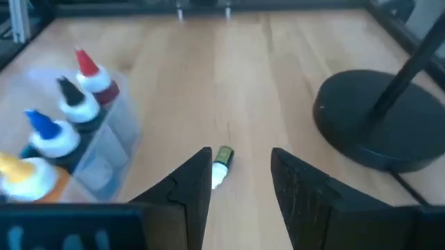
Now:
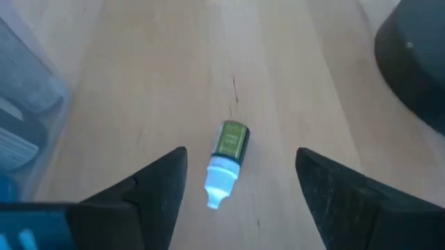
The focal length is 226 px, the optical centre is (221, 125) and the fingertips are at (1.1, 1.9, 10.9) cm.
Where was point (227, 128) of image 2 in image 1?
[222, 148]
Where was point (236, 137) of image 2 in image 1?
[226, 153]
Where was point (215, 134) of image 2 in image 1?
[216, 153]
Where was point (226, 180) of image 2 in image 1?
[220, 174]
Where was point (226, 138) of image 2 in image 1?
[221, 153]
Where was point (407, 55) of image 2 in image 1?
[322, 113]
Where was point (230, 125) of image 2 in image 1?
[224, 147]
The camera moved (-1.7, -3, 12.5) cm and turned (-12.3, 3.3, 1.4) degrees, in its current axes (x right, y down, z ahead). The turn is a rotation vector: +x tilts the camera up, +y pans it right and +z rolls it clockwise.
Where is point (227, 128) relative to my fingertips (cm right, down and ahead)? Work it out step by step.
In image 1: (222, 148)
Lens distortion: small
Without the rotation = (222, 148) rotated by (12.3, -3.3, -1.4) degrees = (209, 99)
Parallax in y = 99 - 128 = -29 px
Pixels from centre = 99 - 125 = -26 px
Depth = (focal length × move down - pixels from centre × move ahead) / parallax = (226 × (-3) - (-26) × 12.5) / (-29) = (-678 - (-325)) / (-29) = -353 / (-29) = 12.2 cm
Right of the camera = (x - centre x) × depth / focal length = (227 - 221) × 12.2 / 226 = 0.3 cm
Down from the camera = (y - centre y) × depth / focal length = (128 - 125) × 12.2 / 226 = 0.2 cm
From the fingertips = (right, down, depth) - fingertips = (0.3, 0.2, 12.2) - (1.1, 1.9, 10.9) = (-0.8, -1.7, 1.3) cm
Between the fingers? no
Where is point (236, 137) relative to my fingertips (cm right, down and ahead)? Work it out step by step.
In image 1: (226, 153)
Lens distortion: small
Without the rotation = (226, 153) rotated by (12.3, -3.3, -1.4) degrees = (213, 104)
Parallax in y = 104 - 137 = -33 px
Pixels from centre = 104 - 125 = -21 px
Depth = (focal length × move down - pixels from centre × move ahead) / parallax = (226 × (-3) - (-21) × 12.5) / (-33) = (-678 - (-262.5)) / (-33) = -415.5 / (-33) = 12.6 cm
Right of the camera = (x - centre x) × depth / focal length = (236 - 221) × 12.6 / 226 = 0.8 cm
Down from the camera = (y - centre y) × depth / focal length = (137 - 125) × 12.6 / 226 = 0.7 cm
From the fingertips = (right, down, depth) - fingertips = (0.8, 0.7, 12.6) - (1.1, 1.9, 10.9) = (-0.3, -1.2, 1.7) cm
Between the fingers? no
